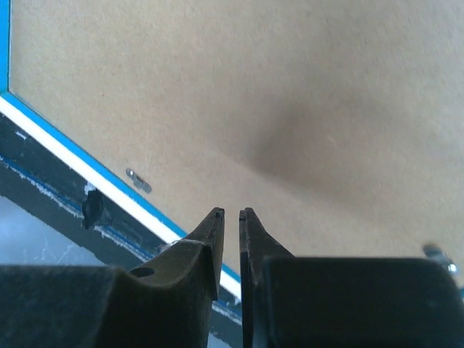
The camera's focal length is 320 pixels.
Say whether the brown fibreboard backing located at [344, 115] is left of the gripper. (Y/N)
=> N.
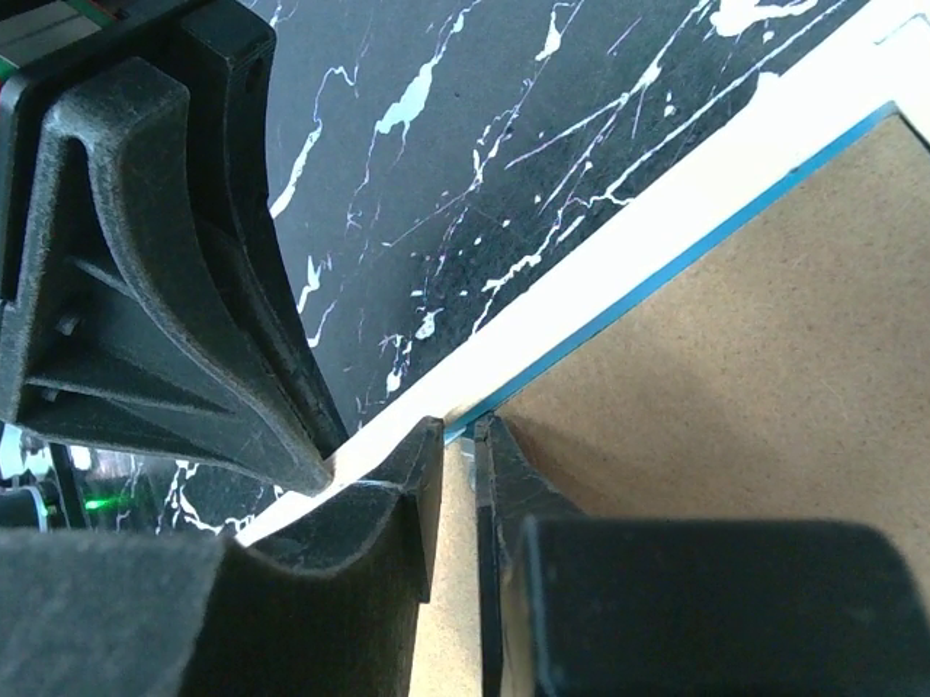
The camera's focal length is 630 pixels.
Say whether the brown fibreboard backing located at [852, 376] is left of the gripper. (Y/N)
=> N.
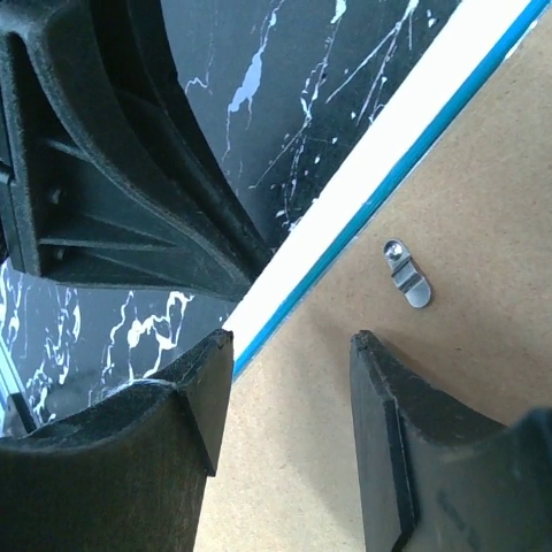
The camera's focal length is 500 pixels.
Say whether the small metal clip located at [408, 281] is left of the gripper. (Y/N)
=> N.
